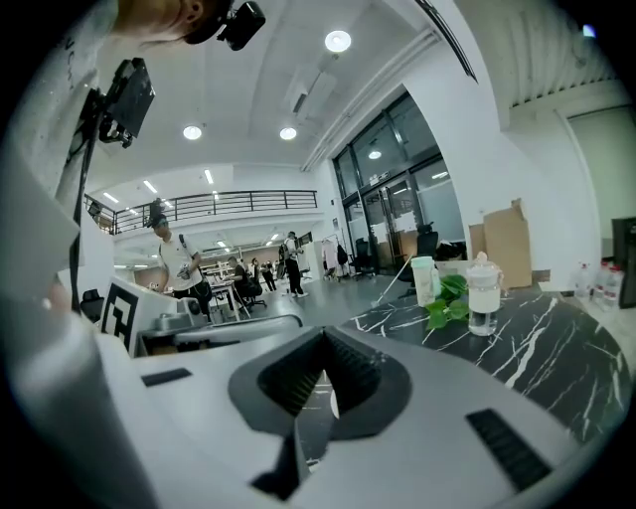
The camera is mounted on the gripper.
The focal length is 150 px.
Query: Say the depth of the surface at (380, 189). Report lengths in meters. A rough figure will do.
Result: ~3.74 m
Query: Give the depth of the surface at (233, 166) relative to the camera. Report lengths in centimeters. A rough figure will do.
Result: ~420 cm
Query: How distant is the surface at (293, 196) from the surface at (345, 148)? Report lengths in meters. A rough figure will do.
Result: ~2.38 m
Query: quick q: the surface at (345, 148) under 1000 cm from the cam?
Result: Yes
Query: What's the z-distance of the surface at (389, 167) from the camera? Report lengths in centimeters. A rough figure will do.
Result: ~334 cm
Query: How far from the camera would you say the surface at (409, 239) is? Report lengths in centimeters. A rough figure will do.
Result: ~332 cm
